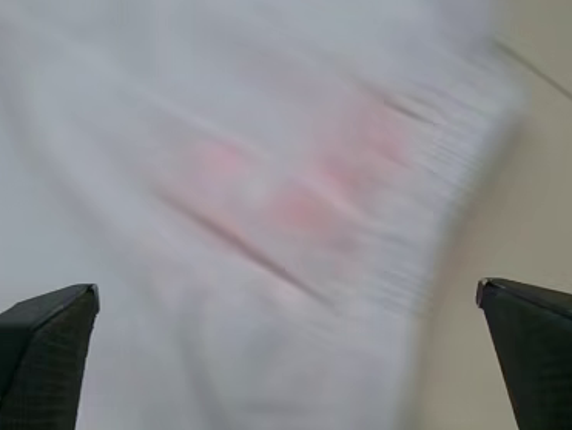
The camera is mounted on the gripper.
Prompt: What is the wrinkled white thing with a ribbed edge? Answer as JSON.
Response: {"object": "cloth"}

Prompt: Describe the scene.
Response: A rumpled piece of fabric with faint pinkish-red patches and a gathered, ribbed edge lies on a plain surface. Two dark gripper fingers reach in from the lower corners. The image is quite blurry.

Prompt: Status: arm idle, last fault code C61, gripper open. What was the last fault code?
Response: Fault code C61

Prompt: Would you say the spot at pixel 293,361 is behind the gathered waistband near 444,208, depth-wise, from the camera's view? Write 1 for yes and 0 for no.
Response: 0

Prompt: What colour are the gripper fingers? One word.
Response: Black

